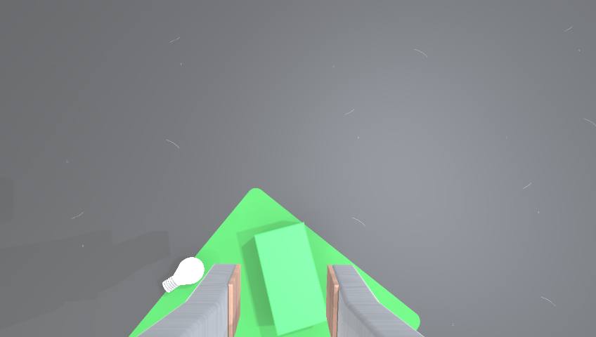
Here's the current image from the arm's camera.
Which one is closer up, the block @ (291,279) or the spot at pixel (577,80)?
block @ (291,279)
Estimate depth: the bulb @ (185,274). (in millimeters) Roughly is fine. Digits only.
293
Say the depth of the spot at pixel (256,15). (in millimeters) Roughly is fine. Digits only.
373
